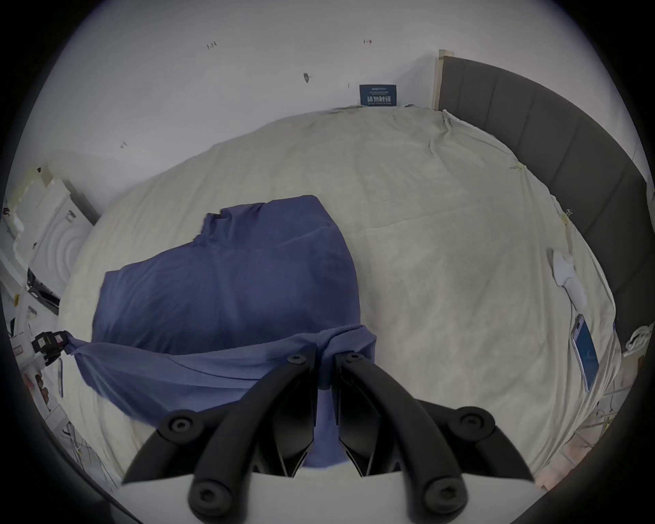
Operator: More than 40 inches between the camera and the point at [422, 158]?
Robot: No.
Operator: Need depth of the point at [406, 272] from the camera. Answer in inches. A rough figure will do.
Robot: Roughly 9 inches.
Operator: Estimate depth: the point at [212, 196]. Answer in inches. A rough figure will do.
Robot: Roughly 15 inches.
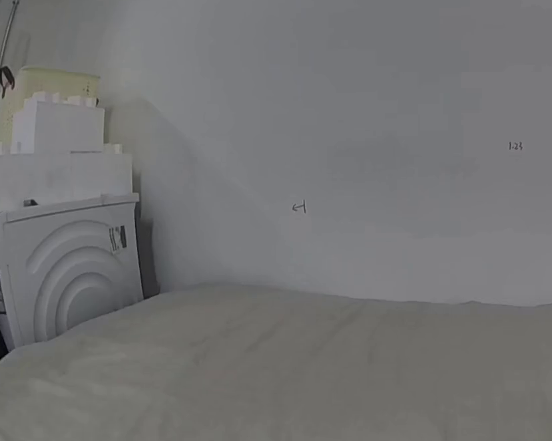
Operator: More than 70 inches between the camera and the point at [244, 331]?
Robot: No.
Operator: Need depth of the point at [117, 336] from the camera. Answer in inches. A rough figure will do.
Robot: Roughly 32 inches.
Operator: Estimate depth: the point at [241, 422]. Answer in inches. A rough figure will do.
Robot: Roughly 17 inches.
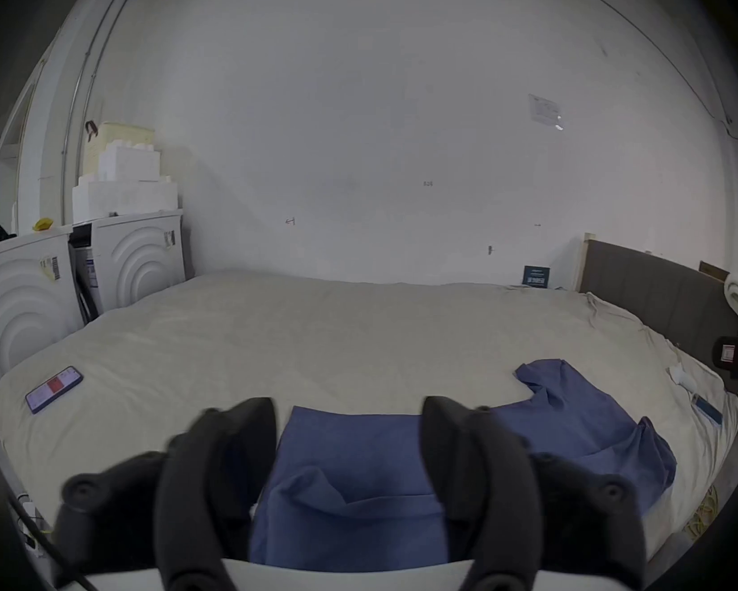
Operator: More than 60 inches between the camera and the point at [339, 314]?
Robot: No.
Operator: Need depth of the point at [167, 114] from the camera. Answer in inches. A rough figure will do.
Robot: Roughly 37 inches.
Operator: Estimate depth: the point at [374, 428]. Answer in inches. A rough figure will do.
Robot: Roughly 14 inches.
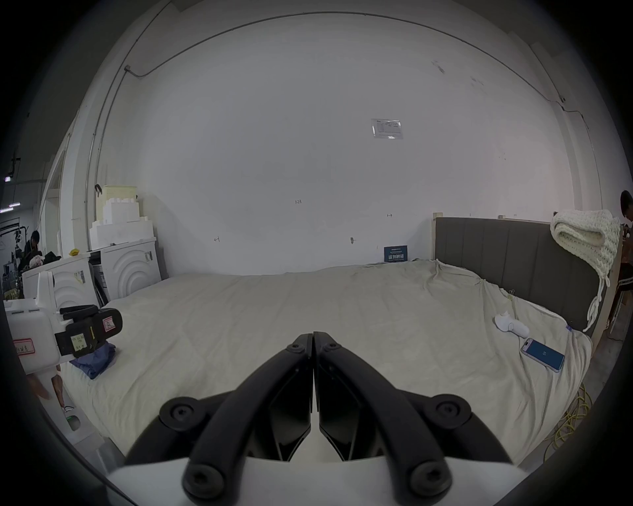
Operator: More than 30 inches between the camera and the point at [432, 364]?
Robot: No.
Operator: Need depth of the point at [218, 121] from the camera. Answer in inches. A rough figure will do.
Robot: Roughly 43 inches.
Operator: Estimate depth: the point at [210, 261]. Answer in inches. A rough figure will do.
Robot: Roughly 51 inches.
